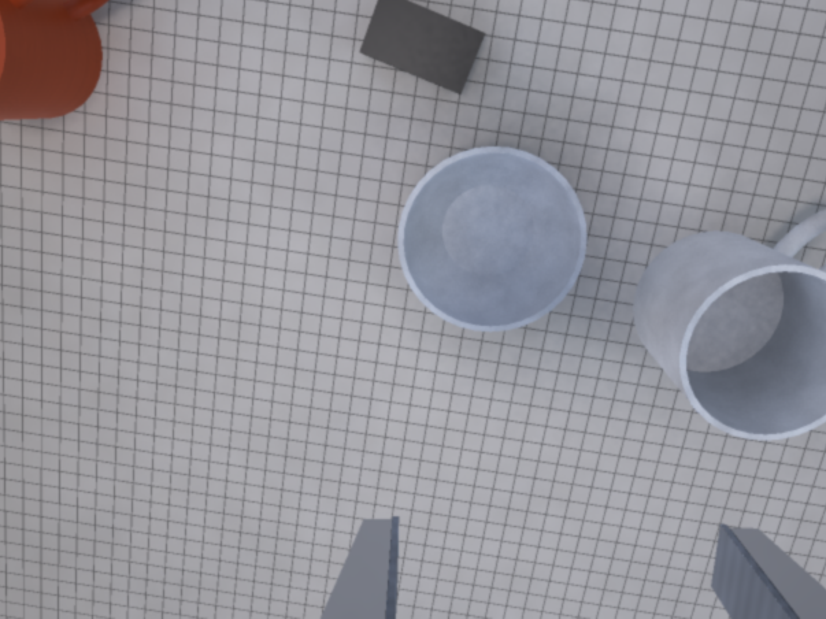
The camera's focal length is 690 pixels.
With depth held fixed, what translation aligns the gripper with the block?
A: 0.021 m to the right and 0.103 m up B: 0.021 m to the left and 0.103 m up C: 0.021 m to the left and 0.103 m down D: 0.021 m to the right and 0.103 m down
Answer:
B
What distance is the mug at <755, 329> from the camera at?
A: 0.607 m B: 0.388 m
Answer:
B
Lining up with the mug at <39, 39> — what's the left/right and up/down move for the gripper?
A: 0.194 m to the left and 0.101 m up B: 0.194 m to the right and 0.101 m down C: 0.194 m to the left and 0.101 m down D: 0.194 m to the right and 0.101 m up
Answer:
A
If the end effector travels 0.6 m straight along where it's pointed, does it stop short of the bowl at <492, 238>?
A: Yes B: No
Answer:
B
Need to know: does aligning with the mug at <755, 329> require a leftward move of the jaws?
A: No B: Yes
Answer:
A
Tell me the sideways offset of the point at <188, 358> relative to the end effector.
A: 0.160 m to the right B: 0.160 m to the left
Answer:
B
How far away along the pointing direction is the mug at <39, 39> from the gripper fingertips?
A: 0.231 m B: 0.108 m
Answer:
A
